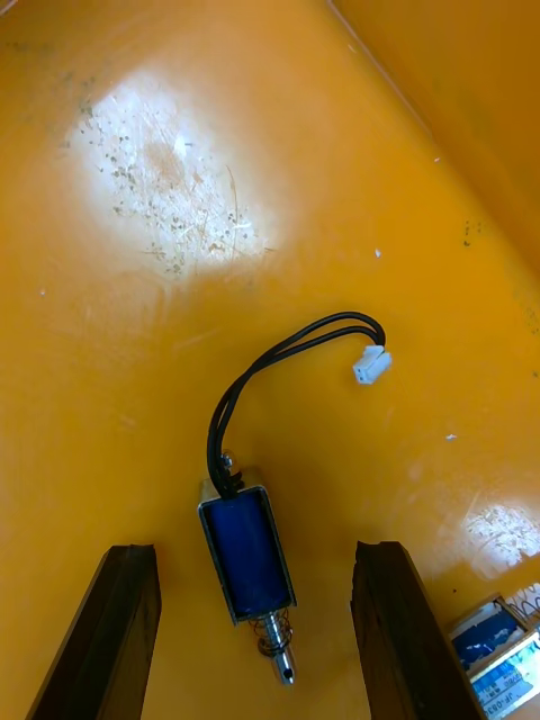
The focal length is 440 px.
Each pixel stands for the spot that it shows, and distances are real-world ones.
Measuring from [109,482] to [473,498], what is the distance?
0.092m

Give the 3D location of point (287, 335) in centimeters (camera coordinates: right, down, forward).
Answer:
(0.7, -0.3, 10.8)

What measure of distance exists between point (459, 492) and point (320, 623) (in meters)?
0.049

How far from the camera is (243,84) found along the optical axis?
10.4 cm

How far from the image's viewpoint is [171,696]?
0.364ft

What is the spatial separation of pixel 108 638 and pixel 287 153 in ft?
0.349

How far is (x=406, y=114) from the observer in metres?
0.106

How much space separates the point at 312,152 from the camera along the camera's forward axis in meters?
0.106

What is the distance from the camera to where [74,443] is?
106 millimetres

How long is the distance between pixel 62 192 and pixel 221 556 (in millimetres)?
90

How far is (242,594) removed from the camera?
3.84 inches

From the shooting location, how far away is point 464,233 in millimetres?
109

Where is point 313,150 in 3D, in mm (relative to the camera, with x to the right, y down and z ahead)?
(13, -48, 106)

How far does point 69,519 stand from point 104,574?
2.3 centimetres

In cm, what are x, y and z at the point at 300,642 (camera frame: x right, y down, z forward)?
(1.1, 7.6, 11.3)

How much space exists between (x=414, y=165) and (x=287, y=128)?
0.032 meters

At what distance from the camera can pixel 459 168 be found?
0.107 meters

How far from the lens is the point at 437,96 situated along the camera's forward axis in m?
0.099
